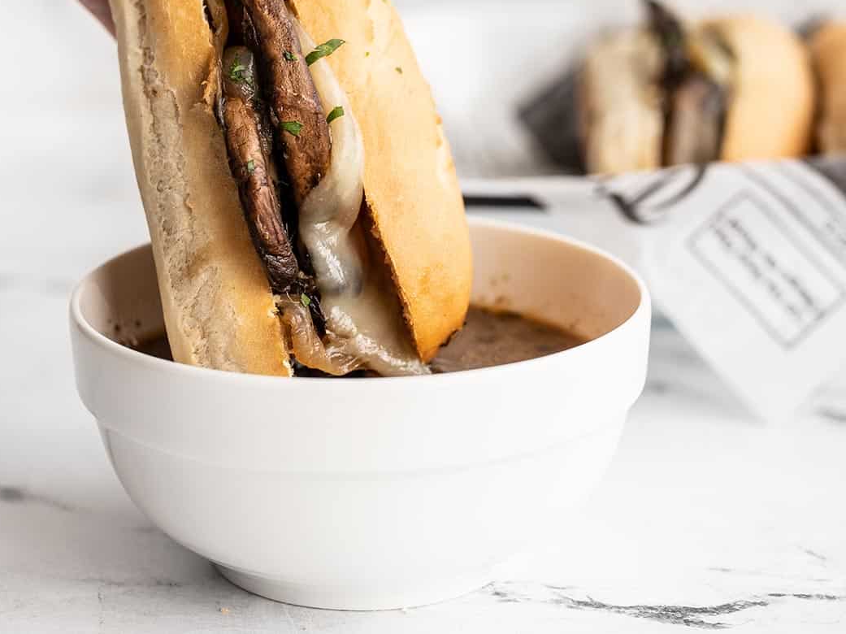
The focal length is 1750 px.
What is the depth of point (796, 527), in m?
0.43
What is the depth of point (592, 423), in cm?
36.3
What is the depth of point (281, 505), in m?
0.35
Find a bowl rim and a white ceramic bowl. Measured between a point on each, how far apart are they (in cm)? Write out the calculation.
Bowl rim: at (379, 384), depth ≈ 34.0 cm
White ceramic bowl: at (371, 439), depth ≈ 34.3 cm
Gap in the image plane ≈ 1.1 cm
Depth gap = 34.3 - 34.0 = 0.3 cm
Straight-line distance = sqrt(gap in the image plane^2 + depth gap^2) = sqrt(1.1^2 + 0.3^2) = 1.1 cm
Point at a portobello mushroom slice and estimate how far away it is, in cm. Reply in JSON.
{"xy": [256, 167], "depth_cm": 35.8}
